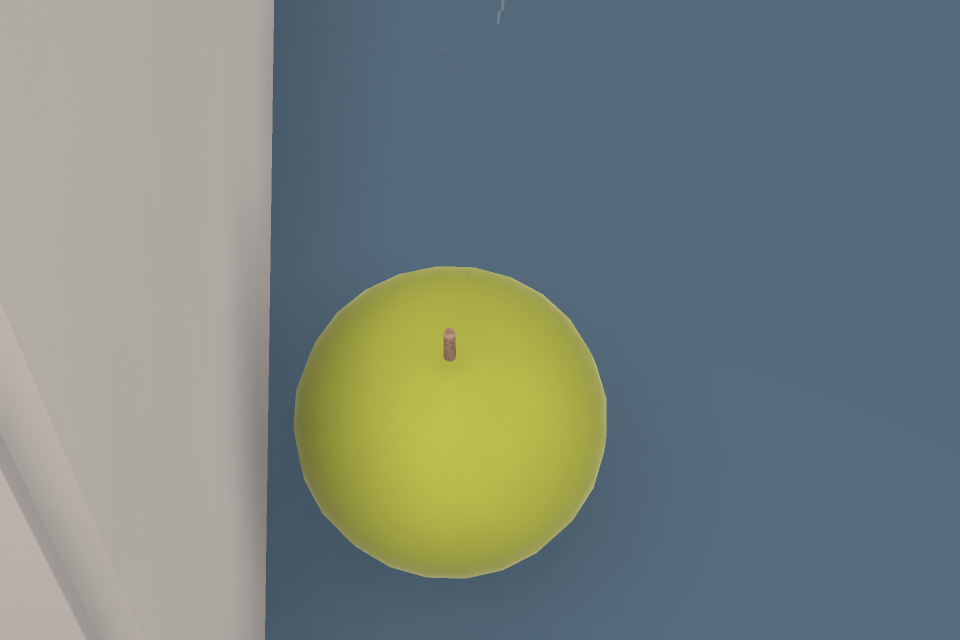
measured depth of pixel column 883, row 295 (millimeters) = 496
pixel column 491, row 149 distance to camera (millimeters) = 515
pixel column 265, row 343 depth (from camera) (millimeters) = 478
